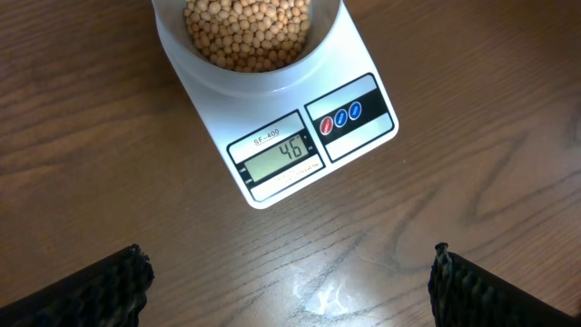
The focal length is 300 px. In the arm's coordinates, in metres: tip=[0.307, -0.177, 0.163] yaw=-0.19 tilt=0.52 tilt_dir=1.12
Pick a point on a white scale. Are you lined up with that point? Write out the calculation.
White scale: at (297, 118)
Spot straight below the gripper: (263, 209)
Offset right in the image ≈ 0.026 m
Offset up in the image ≈ 0.078 m
Image right, in the arm's axes = (cos(yaw), sin(yaw)) = (cos(-0.19), sin(-0.19)) = (0.982, -0.189)
Image up, in the arm's axes = (-sin(yaw), cos(yaw)) = (0.189, 0.982)
Move = offset right * image right + offset up * image up = 0.026 * (0.982, -0.189) + 0.078 * (0.189, 0.982) = (0.040, 0.072) m
New position = tip + move = (0.307, -0.177) + (0.040, 0.072) = (0.347, -0.105) m
Length of the move = sqrt(0.040^2 + 0.072^2) = 0.082 m
Lined up (within 0.02 m)? 0.082 >= 0.02, so no
